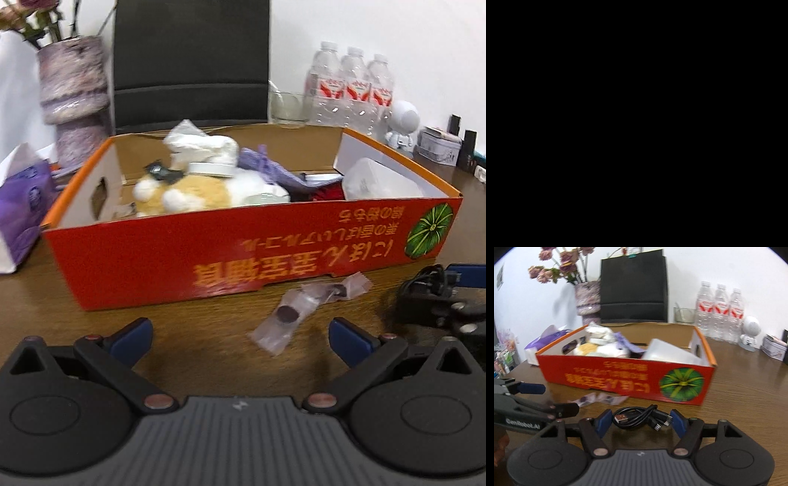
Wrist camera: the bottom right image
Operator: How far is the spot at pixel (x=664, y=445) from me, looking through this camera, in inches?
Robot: approx. 5.7 in
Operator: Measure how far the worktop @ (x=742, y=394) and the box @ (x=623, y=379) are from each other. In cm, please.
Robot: approx. 21.9 cm
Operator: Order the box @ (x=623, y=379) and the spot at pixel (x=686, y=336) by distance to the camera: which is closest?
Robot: the box @ (x=623, y=379)
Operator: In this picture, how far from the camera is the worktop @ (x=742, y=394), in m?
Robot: approx. 0.206 m
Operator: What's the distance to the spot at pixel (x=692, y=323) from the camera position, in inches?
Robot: approx. 17.5 in
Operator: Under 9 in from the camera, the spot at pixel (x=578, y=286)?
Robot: nope
